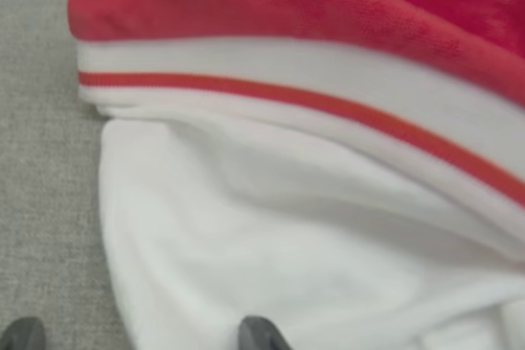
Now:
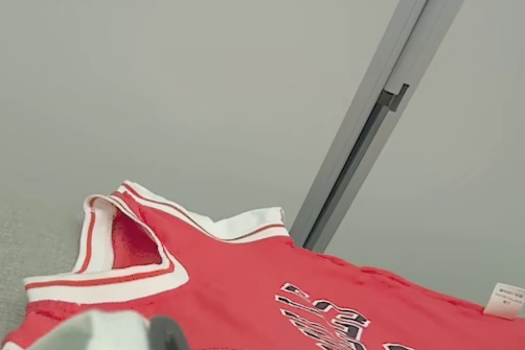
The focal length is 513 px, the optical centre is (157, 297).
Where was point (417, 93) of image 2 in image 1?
out of view
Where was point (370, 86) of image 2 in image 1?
out of view
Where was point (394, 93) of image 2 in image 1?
out of view
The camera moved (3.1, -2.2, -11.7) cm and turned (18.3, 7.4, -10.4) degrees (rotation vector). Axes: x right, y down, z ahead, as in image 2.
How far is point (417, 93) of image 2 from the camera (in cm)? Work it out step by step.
Same point in image 1: out of view, so can't triangulate
Estimated depth ≈ 65.1 cm
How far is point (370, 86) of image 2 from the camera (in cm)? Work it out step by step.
Same point in image 1: out of view, so can't triangulate
Estimated depth ≈ 65.1 cm
